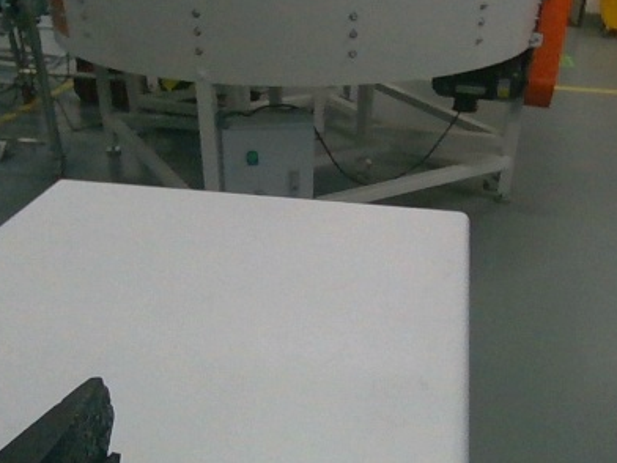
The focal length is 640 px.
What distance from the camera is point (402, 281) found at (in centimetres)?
58.8

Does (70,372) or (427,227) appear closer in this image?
(70,372)

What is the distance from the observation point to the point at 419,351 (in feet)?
1.639

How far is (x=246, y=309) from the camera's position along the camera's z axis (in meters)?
0.556

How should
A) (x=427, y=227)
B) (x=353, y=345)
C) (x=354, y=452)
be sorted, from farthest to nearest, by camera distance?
(x=427, y=227) → (x=353, y=345) → (x=354, y=452)

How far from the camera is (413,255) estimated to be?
623mm

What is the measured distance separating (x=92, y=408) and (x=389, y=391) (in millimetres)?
390

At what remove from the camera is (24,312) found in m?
0.558

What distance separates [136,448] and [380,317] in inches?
8.78

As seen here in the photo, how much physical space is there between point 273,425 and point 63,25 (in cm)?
172.5

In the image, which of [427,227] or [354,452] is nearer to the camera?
[354,452]

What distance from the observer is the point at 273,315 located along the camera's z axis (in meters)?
0.546

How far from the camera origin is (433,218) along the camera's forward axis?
27.22 inches

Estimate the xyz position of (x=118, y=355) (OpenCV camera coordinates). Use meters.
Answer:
(-0.150, 0.098, 0.506)

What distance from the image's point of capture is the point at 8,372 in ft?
1.603

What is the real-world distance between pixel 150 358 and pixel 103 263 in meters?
0.161

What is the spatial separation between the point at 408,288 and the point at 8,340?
1.122 ft

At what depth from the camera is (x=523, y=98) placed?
2.096 meters

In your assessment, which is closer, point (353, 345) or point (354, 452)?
point (354, 452)

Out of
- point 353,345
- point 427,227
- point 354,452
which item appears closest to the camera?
point 354,452

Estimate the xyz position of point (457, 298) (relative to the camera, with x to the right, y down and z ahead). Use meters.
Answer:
(0.132, 0.060, 0.563)

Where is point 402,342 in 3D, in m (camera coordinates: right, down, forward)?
(0.075, 0.090, 0.510)

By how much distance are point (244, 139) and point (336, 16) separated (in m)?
0.410
